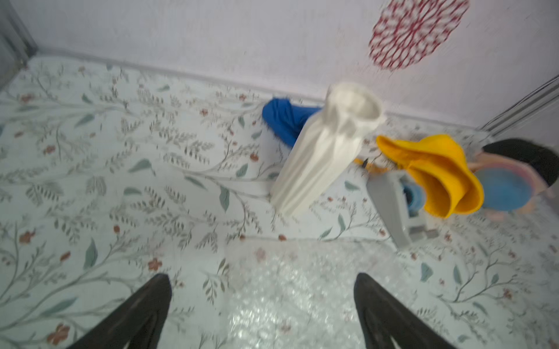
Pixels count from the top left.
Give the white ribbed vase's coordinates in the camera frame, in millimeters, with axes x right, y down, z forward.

(56, -21, 182)

